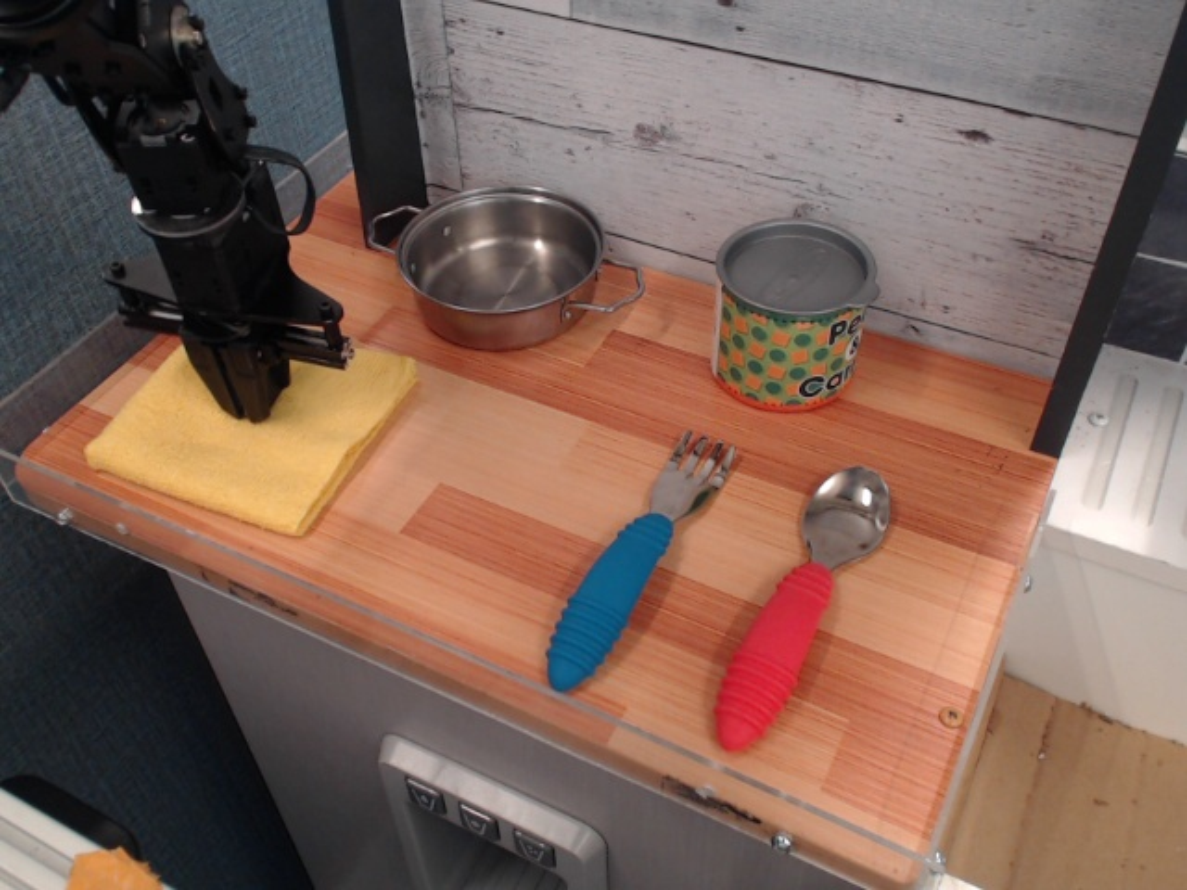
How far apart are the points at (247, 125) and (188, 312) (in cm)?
8.4
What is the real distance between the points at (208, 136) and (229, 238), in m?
0.040
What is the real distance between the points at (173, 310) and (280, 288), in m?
0.053
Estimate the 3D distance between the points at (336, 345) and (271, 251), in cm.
4.7
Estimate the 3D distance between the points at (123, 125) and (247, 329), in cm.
9.6
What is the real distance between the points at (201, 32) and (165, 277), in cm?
11.7
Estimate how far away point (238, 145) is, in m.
0.412
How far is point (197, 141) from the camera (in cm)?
39.0
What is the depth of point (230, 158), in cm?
40.4
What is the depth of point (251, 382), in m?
0.476
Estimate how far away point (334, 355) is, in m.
0.461
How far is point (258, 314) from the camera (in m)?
0.446
